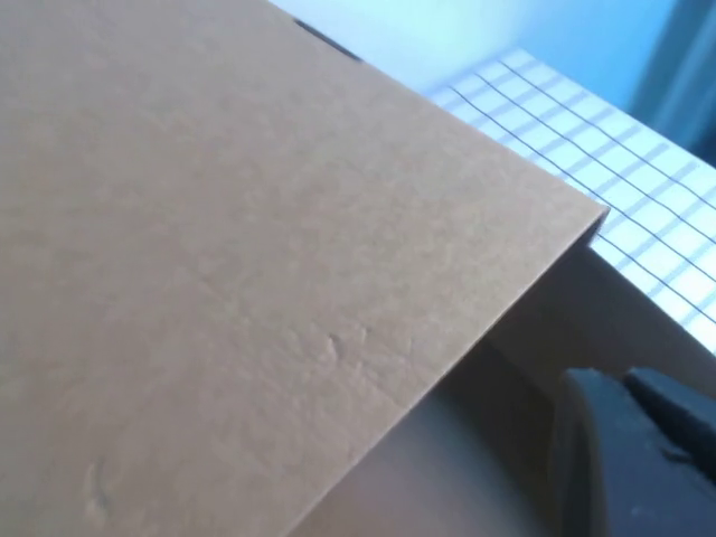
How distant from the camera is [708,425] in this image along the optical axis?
0.302 feet

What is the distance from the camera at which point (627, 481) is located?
0.079 meters

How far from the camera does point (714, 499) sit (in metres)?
0.075

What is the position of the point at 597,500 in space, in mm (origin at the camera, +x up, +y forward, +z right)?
(-26, 78, 28)

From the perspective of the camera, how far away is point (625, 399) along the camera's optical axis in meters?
0.101

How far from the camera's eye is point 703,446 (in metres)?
0.088

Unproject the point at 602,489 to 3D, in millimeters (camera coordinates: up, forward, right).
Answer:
(-24, 78, 29)

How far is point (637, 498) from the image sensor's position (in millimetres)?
75

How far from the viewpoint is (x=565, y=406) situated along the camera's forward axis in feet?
0.369

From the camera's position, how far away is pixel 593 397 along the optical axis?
0.101 m

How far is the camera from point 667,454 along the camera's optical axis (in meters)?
0.085

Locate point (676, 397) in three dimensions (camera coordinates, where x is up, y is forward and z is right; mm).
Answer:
(-18, 101, 48)
